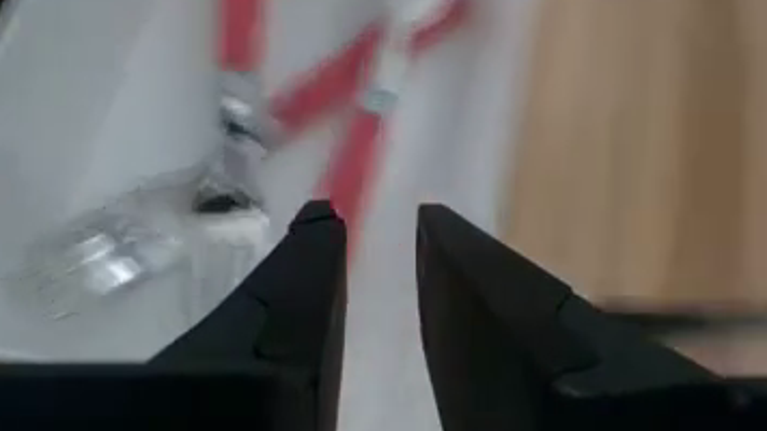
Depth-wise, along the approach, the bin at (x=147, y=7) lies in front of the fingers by one hundred sixty millimetres.
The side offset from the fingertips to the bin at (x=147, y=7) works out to eighty millimetres to the left.
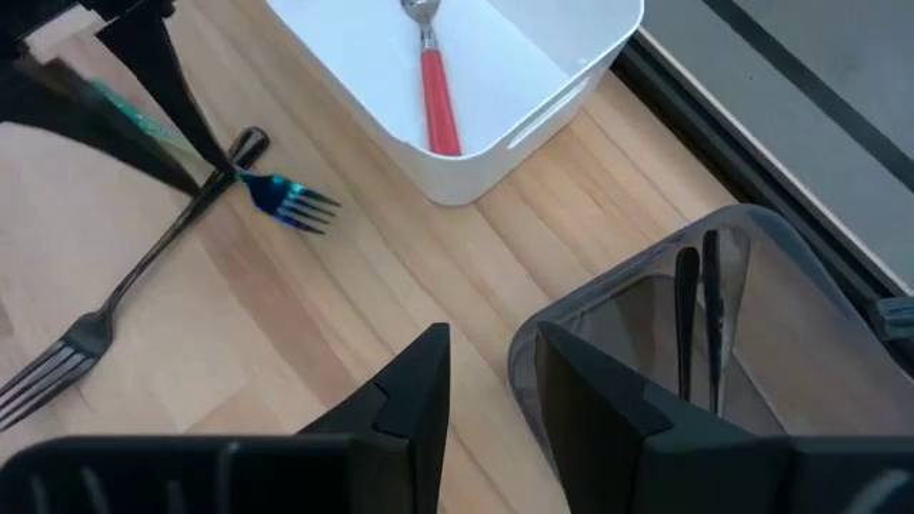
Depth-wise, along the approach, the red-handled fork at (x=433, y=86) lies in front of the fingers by two hundred thirteen millimetres.
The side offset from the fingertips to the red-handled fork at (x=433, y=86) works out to twenty-three millimetres to the left.
